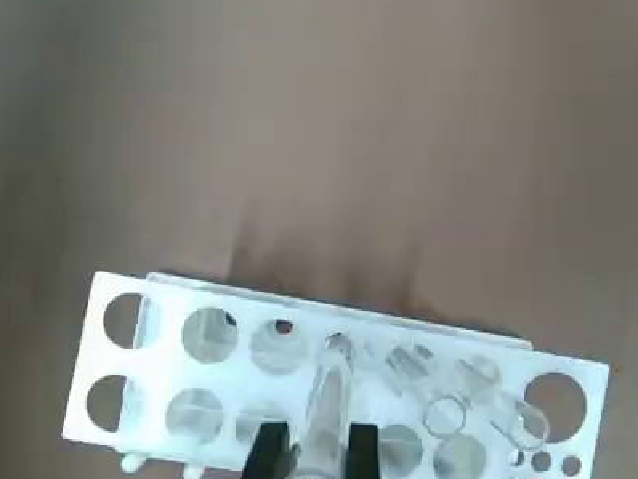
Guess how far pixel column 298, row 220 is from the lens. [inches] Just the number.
14.0

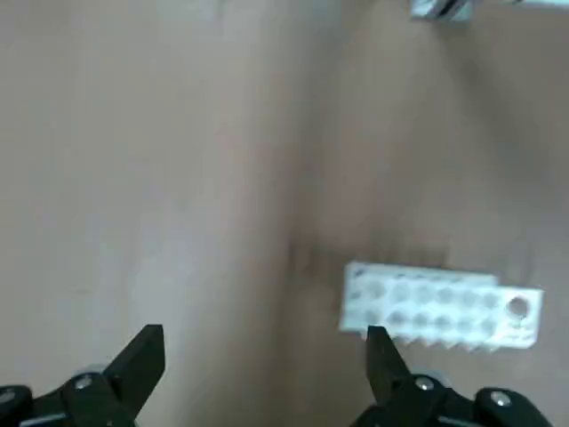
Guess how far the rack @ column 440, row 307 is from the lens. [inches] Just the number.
17.6

